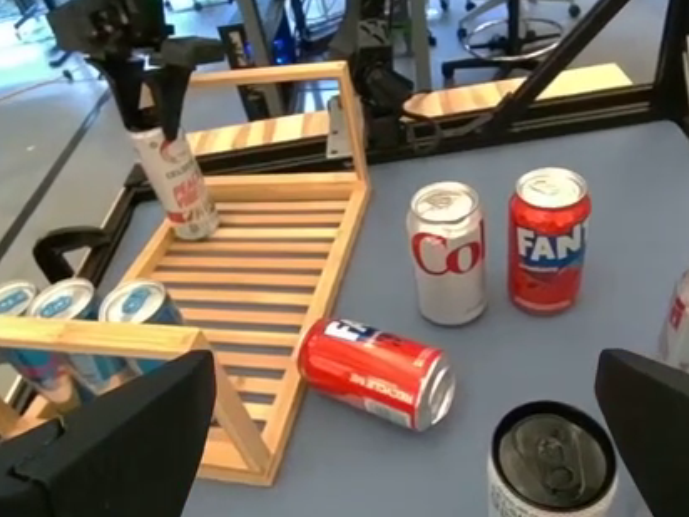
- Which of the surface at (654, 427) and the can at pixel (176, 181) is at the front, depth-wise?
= surface at (654, 427)
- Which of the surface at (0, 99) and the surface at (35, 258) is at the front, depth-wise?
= surface at (35, 258)
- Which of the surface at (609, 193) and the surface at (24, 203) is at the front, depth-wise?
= surface at (609, 193)
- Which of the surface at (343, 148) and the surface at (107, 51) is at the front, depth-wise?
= surface at (107, 51)
